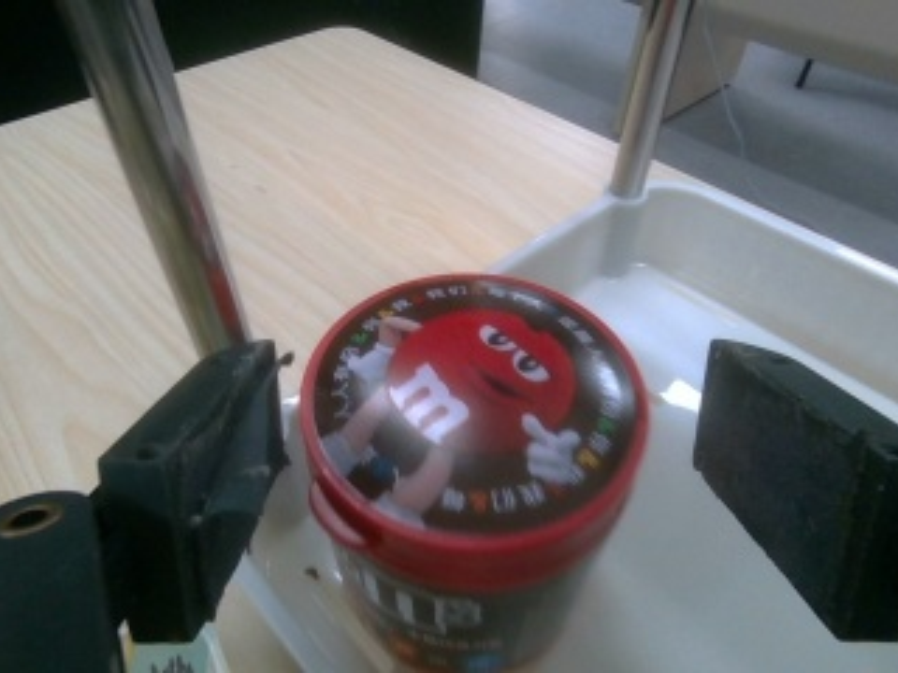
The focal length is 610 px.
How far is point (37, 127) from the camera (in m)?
0.409
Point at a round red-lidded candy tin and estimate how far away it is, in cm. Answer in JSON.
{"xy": [472, 410], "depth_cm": 9.2}
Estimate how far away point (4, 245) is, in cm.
32.3
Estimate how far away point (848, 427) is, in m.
0.070
